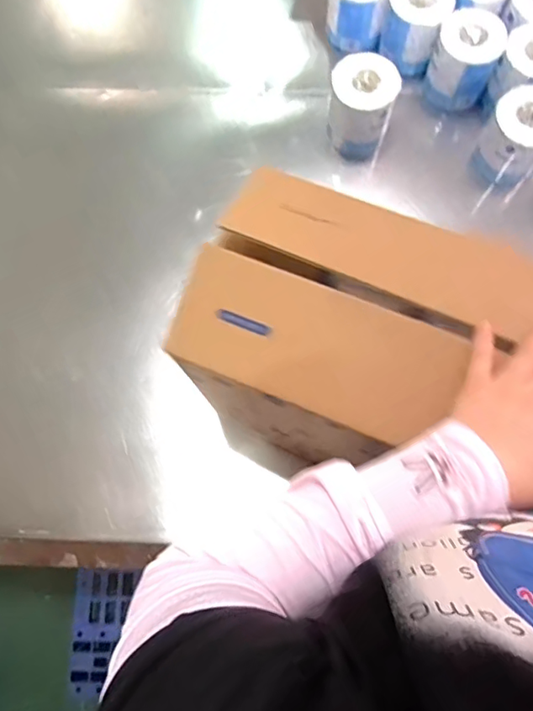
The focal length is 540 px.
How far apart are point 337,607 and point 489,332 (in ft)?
0.867

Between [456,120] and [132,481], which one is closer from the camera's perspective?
[132,481]

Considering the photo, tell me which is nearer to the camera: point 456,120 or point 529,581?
point 529,581

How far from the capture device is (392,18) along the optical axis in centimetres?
86.2

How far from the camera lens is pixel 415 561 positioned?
0.260 meters

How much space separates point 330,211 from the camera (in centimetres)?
48.8

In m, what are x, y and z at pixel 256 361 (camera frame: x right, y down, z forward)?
(-0.008, 0.005, 0.460)

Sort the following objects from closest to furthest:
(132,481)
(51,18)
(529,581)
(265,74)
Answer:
(529,581) → (132,481) → (51,18) → (265,74)

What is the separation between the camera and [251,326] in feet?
1.514

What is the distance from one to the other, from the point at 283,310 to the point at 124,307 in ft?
1.688

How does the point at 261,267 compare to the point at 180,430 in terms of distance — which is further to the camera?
the point at 180,430

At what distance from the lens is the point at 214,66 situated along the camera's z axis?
5.130 feet

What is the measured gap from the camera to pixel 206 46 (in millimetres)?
1552

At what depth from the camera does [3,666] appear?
5.064 feet

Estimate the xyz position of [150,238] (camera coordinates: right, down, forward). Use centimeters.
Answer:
(-20.3, -20.4, 93.4)

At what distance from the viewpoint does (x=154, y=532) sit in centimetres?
74.9

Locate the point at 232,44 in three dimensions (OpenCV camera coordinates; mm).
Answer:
(-97, -887, 1532)

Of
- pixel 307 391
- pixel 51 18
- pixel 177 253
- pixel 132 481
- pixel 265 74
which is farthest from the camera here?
pixel 265 74

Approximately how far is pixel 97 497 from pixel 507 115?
826mm

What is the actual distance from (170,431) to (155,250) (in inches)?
12.97

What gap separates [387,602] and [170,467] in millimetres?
577

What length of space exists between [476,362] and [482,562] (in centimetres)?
18.7

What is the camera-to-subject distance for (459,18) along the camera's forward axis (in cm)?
83.6
